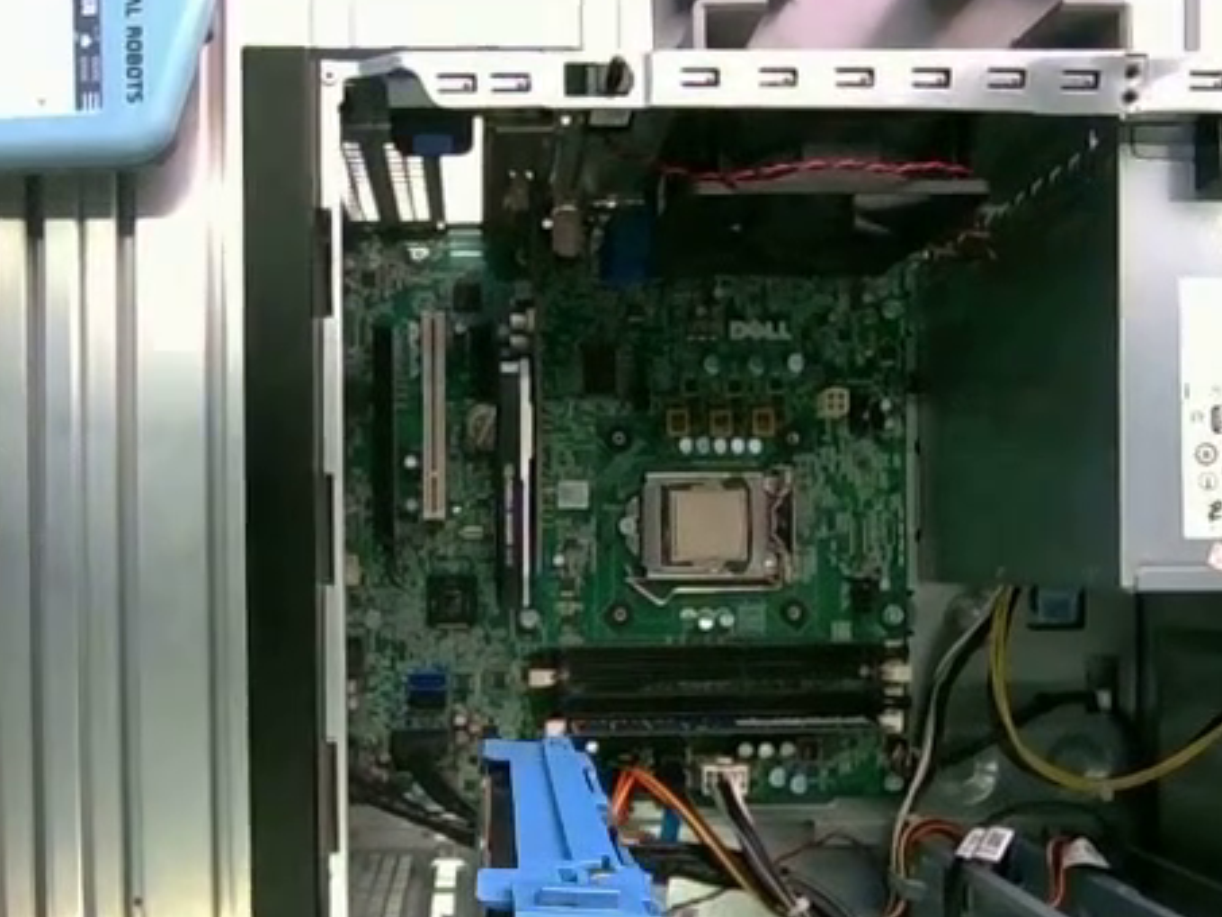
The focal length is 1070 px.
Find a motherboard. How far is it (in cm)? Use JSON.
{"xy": [627, 538], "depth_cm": 45.3}
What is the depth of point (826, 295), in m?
0.456
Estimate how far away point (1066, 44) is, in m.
0.446
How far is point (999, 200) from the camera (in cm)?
38.3
